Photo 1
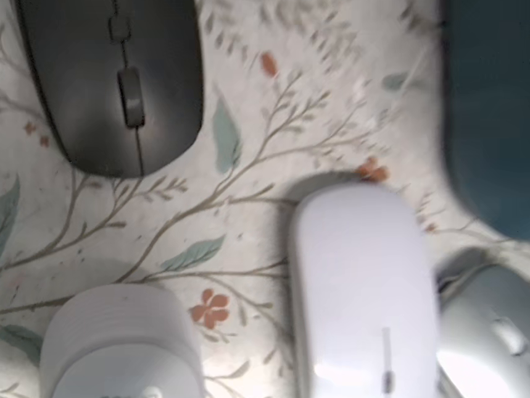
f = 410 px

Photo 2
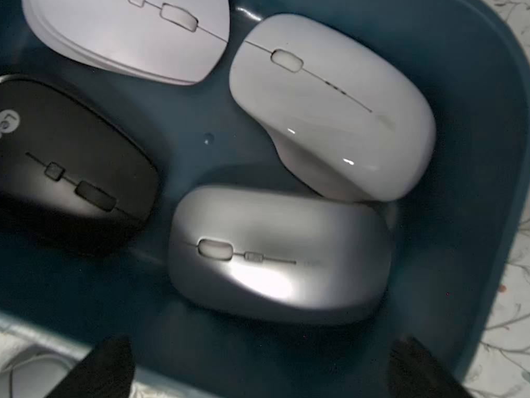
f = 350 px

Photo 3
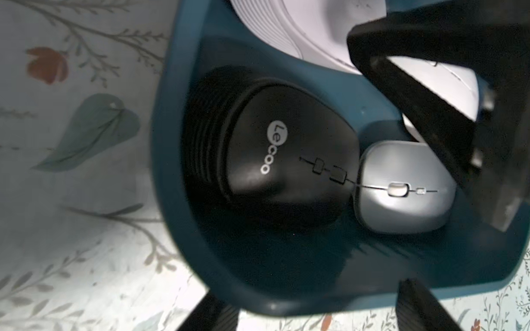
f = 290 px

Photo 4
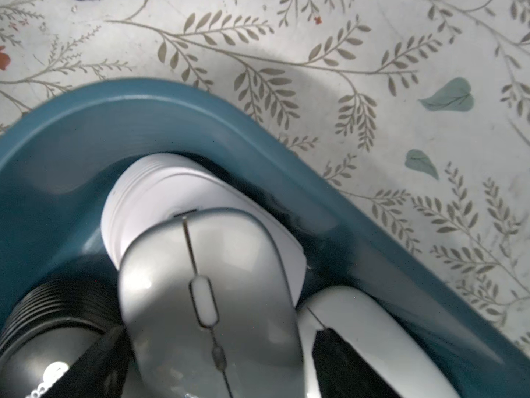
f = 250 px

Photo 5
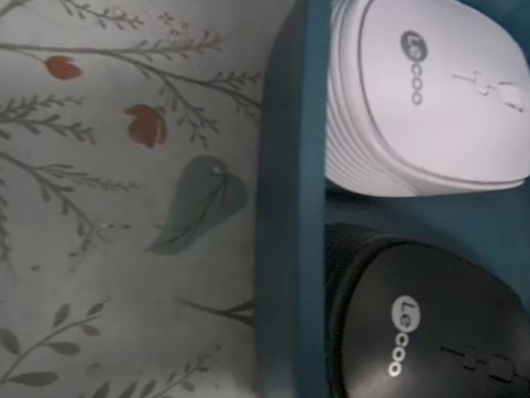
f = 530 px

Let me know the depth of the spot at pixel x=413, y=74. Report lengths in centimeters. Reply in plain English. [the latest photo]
That's 15 centimeters.
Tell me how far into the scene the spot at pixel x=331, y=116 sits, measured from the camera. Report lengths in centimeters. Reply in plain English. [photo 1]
Its depth is about 19 centimeters.
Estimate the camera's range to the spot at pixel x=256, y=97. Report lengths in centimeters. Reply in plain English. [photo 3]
It's 10 centimeters away.
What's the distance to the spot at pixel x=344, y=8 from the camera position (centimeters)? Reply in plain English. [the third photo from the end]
That's 12 centimeters.
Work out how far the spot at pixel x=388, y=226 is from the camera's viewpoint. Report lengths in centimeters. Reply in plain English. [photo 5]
Looks like 18 centimeters.
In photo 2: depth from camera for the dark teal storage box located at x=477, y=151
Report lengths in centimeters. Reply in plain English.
It's roughly 15 centimeters from the lens.
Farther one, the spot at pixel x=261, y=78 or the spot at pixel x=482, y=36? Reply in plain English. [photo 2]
The farther one is the spot at pixel x=261, y=78.
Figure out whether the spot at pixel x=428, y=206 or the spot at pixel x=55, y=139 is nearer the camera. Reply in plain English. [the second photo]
The spot at pixel x=55, y=139, by the look of it.
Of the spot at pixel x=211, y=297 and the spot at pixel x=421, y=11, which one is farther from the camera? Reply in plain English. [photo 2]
The more distant is the spot at pixel x=211, y=297.
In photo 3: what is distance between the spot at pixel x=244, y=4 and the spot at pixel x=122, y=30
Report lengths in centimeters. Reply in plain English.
roughly 5 centimeters
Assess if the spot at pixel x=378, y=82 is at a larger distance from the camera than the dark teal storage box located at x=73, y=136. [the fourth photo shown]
yes
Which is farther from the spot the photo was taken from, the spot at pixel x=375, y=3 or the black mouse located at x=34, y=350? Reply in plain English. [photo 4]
The spot at pixel x=375, y=3, by depth.
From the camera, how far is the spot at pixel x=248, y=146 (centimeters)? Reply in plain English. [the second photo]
Close to 19 centimeters.
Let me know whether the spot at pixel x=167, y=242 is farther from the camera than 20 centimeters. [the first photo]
no
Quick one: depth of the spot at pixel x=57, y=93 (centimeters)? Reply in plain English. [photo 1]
Estimated at 12 centimeters.
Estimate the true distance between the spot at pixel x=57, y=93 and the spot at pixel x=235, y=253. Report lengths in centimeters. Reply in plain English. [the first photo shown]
Looks like 9 centimeters.
